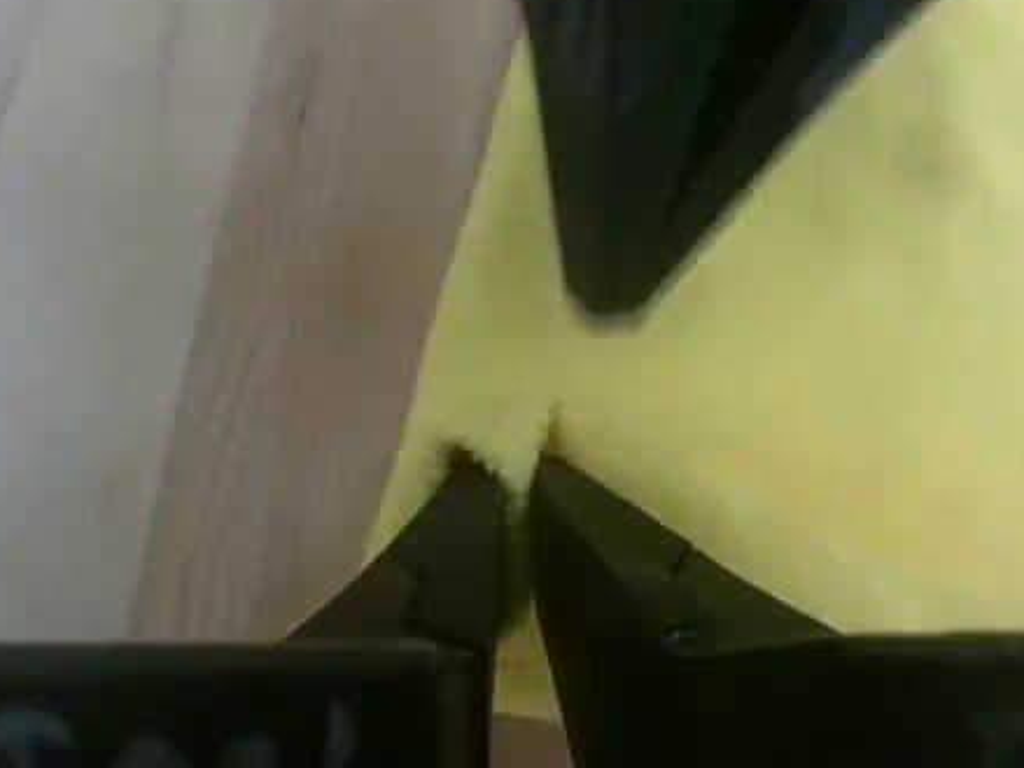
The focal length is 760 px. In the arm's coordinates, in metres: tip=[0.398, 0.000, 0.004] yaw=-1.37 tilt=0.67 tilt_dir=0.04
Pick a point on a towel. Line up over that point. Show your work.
Towel: pixel (906, 395)
Spot straight below the gripper: (485, 497)
Offset right in the picture ≈ 0.084 m
Offset up in the picture ≈ 0.021 m
Picture right, in the arm's axes = (cos(yaw), sin(yaw)) = (cos(-1.37), sin(-1.37)) = (0.199, -0.980)
Picture up, in the arm's axes = (-sin(yaw), cos(yaw)) = (0.980, 0.199)
Move = offset right × picture right + offset up × picture up = 0.084 × (0.199, -0.980) + 0.021 × (0.980, 0.199) = (0.037, -0.078) m
Target = tip + move = (0.398, 0.000) + (0.037, -0.078) = (0.435, -0.078) m
Length of the move = √(0.037² + (-0.078)²) = 0.086 m
Lined up already (within 0.02 m)? 0.086 ≥ 0.02, so no
